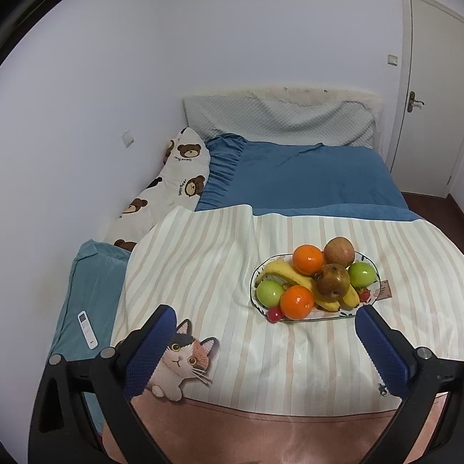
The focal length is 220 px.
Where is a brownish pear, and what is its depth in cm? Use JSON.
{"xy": [333, 280], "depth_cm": 36.1}
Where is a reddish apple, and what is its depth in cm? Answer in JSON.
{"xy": [339, 251], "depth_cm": 41.3}
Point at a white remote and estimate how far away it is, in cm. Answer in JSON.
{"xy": [87, 329], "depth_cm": 58.4}
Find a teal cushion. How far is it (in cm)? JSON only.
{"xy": [88, 286], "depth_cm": 66.3}
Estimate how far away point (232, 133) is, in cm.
156.2
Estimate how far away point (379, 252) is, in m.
0.469
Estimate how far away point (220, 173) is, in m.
1.313
